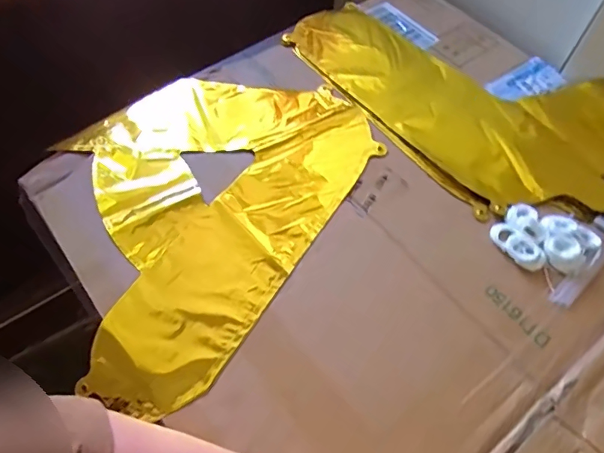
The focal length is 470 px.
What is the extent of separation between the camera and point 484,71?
571 millimetres

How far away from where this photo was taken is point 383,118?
51.9 centimetres

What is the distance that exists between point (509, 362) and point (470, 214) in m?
0.14

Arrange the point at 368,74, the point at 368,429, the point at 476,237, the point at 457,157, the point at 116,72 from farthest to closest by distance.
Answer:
1. the point at 116,72
2. the point at 368,74
3. the point at 457,157
4. the point at 476,237
5. the point at 368,429

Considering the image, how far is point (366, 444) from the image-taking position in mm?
364

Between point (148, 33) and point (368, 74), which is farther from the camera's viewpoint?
point (148, 33)

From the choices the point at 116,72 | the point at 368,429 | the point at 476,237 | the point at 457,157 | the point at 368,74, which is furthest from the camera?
the point at 116,72

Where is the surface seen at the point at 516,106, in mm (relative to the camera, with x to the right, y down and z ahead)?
(243, -137, 537)

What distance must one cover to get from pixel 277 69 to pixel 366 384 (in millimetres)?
377

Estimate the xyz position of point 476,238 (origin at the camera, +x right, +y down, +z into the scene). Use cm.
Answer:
(16.4, 1.1, 44.6)

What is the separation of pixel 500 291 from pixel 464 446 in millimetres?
136

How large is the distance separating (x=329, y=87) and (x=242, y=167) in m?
0.15

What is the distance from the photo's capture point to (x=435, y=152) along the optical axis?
497 millimetres

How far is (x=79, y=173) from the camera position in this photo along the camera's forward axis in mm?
477

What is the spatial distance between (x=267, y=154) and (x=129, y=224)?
0.15 meters

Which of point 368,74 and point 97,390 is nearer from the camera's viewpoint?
point 97,390

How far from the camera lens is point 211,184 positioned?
465 mm

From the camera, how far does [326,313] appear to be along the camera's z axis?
1.335 ft

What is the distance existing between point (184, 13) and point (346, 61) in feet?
1.98

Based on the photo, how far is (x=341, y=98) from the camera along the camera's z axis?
0.53 m

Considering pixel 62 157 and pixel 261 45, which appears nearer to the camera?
pixel 62 157

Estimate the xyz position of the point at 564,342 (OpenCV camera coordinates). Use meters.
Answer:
(0.218, 0.096, 0.396)

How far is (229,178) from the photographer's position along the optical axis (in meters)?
0.47
